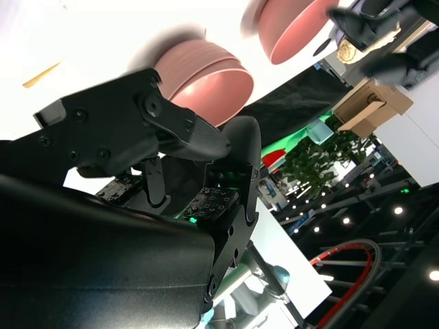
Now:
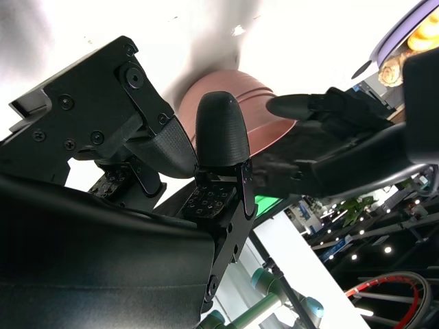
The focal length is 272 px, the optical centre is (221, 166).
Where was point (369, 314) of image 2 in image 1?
[330, 279]
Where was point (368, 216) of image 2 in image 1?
[329, 191]
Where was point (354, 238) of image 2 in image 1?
[317, 212]
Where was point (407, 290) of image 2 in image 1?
[362, 255]
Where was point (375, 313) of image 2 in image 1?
[335, 278]
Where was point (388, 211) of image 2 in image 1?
[347, 185]
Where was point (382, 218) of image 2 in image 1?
[341, 193]
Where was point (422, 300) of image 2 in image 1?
[374, 262]
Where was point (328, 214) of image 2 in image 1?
[293, 191]
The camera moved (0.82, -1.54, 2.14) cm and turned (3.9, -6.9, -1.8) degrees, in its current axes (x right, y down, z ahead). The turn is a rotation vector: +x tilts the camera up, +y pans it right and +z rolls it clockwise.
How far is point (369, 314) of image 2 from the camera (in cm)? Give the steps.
In image 1: (330, 279)
Lens distortion: small
Without the rotation = (330, 279) rotated by (-3.9, 6.9, 1.8) degrees = (370, 313)
Disparity in x = 370 - 369 = 1 px, too small to triangulate
Depth ≈ 434.5 cm
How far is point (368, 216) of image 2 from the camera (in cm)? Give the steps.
In image 1: (329, 191)
Lens distortion: small
Without the rotation = (329, 191) rotated by (-3.9, 6.9, 1.8) degrees = (369, 216)
Disparity in x = 369 - 368 = 1 px, too small to triangulate
Depth ≈ 515.5 cm
